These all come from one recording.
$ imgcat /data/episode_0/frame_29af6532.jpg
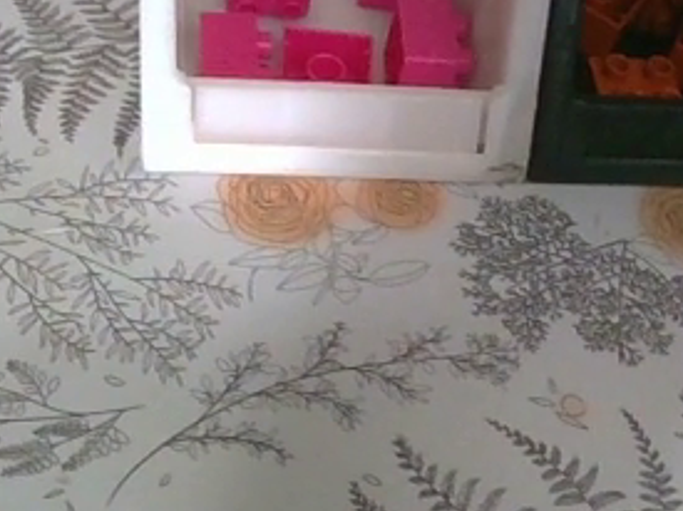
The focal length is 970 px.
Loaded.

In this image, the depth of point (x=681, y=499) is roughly 288 mm.
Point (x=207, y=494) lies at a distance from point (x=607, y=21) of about 220 mm.
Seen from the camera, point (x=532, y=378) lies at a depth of 303 mm.
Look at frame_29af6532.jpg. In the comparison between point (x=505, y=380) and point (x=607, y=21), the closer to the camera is point (x=505, y=380).
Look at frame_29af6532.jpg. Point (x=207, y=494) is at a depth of 270 mm.
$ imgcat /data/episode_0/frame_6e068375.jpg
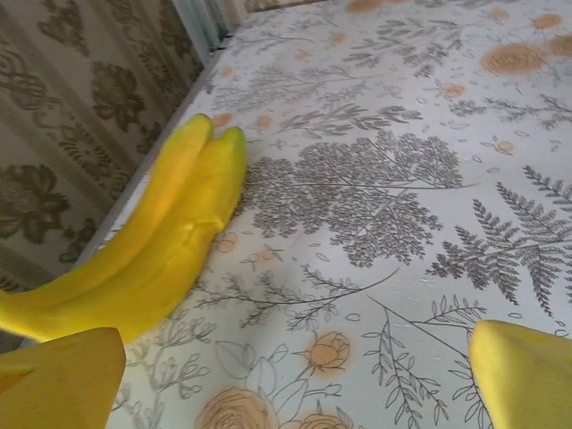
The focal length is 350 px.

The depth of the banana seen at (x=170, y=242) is 195 mm.
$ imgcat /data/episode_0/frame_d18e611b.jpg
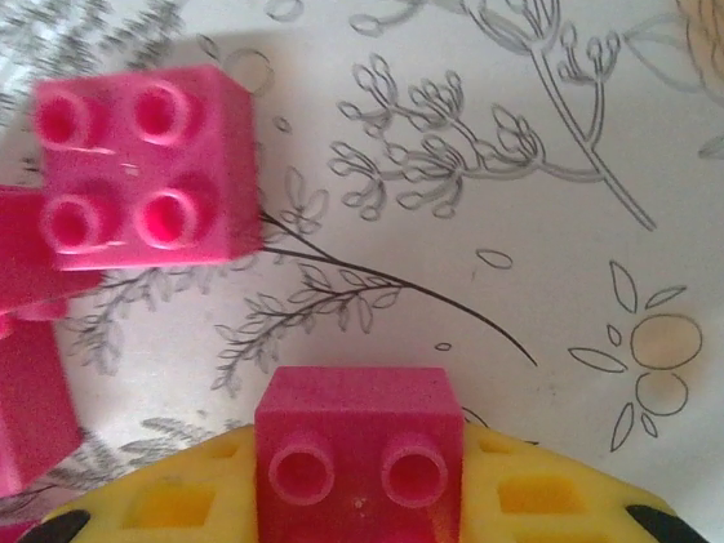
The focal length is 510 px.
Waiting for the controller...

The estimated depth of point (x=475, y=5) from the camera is 91 mm.
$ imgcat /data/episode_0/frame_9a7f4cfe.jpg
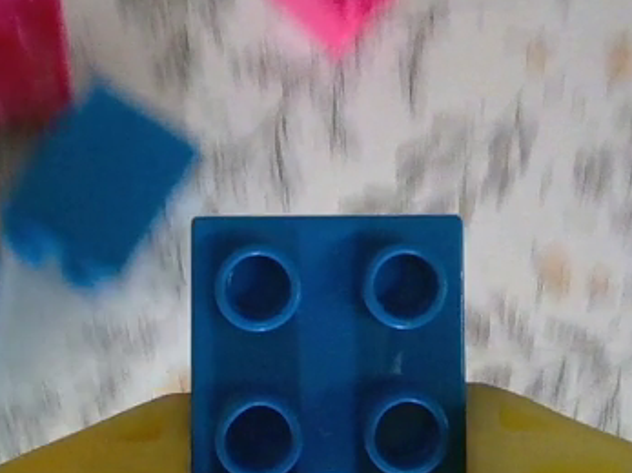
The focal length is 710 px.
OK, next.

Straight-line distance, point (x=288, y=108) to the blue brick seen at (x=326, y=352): 144 mm.
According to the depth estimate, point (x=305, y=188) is 212 mm from the camera.
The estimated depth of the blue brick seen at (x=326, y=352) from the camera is 79 mm.
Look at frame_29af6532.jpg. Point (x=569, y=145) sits 306 mm from the camera.
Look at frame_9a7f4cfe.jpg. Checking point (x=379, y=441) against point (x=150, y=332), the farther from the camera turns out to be point (x=150, y=332).
